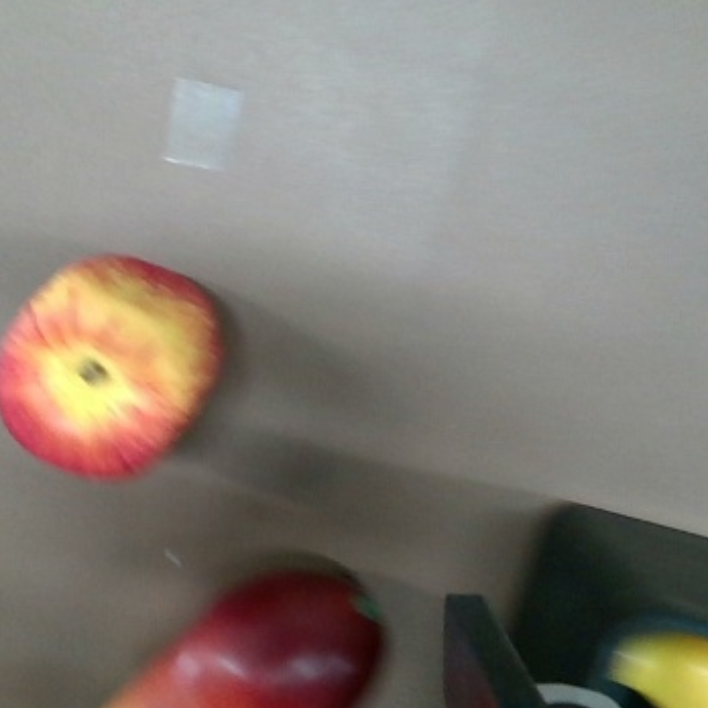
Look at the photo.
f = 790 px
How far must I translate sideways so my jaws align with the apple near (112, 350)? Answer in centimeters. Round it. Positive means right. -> -4
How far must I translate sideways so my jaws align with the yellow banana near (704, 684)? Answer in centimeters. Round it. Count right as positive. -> +16
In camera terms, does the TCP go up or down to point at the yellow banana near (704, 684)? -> down
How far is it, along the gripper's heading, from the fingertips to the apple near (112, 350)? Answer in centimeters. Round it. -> 7
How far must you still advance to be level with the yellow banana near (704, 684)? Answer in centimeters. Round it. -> 10
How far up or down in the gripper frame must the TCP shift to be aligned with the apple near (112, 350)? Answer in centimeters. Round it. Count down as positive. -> -5
